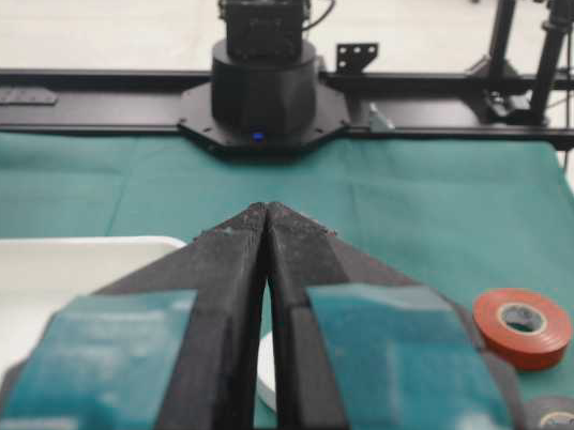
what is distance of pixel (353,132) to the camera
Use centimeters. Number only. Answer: 81.5
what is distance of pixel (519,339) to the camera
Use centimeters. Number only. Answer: 10.7
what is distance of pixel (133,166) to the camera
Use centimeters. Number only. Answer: 74.6
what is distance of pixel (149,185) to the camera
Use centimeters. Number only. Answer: 71.5
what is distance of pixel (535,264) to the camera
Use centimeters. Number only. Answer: 11.9
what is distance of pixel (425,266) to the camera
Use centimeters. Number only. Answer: 14.7
